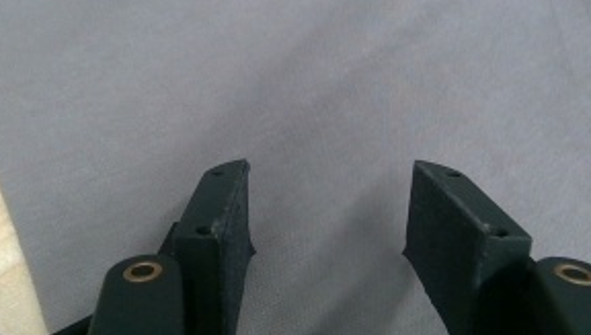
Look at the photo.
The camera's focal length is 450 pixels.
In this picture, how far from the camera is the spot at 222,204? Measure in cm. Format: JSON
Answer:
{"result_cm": 7.9}
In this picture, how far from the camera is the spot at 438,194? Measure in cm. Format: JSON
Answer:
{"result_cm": 8.5}
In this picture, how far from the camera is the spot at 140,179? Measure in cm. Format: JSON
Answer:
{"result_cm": 12.0}
